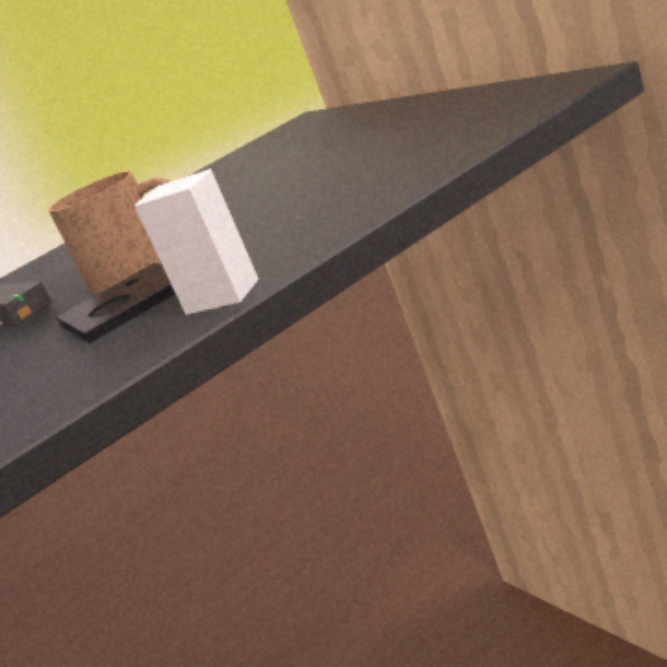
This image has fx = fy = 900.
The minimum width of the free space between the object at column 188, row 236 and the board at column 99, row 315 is 3.7 centimetres.
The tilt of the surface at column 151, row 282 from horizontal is 1°.
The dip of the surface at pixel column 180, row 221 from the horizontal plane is 90°.
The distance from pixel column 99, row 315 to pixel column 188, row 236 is 14.0 centimetres.
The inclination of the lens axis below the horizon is 23°.
